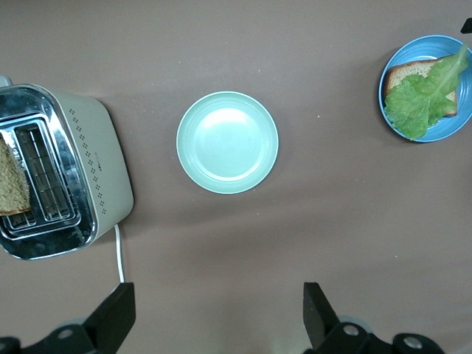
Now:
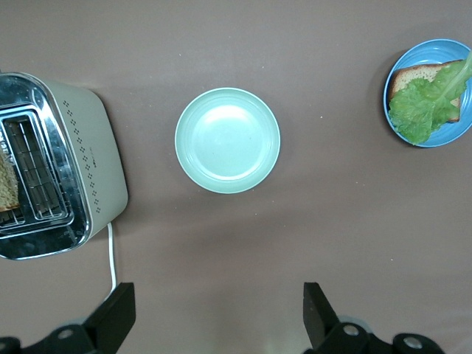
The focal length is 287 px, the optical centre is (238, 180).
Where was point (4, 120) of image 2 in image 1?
[15, 129]
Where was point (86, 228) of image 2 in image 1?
[93, 228]
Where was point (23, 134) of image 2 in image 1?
[34, 141]
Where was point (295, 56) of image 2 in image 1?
[290, 58]
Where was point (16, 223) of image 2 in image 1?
[28, 224]
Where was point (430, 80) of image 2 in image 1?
[424, 75]
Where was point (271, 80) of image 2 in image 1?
[268, 82]
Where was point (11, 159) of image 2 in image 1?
[22, 165]
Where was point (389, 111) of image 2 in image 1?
[385, 108]
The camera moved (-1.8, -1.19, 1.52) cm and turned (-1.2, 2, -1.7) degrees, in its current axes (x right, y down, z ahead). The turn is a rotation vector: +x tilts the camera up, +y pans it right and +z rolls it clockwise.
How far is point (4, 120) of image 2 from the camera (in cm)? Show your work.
In image 1: (15, 129)
Lens distortion: small
Without the rotation = (15, 129) rotated by (1.2, -2, 1.7) degrees = (-1, 114)
Disparity in y = 114 - 120 = -6 px, too small to triangulate
Depth by eye ≈ 36.4 cm
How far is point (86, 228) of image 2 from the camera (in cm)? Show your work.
In image 1: (93, 228)
Lens distortion: small
Without the rotation = (93, 228) rotated by (1.2, -2, 1.7) degrees = (79, 218)
Disparity in y = 218 - 228 = -10 px
Pixels from centre = 218 - 180 = 38 px
Depth = (focal length * move down - pixels from centre * move ahead) / disparity = (287 * (-1.19) - 38 * 1.52) / (-10) = (-341.53 - 57.76) / (-10) = -399.29 / (-10) = 39.9 cm
